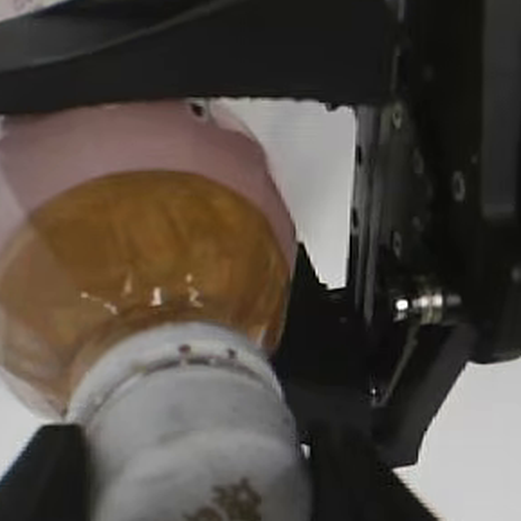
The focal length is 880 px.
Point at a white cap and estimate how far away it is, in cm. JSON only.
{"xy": [201, 489], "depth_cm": 10.7}
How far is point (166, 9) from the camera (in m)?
0.15
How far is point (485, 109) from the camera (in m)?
0.14
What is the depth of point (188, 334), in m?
0.12
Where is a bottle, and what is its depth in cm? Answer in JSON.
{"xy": [118, 240], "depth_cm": 13.7}
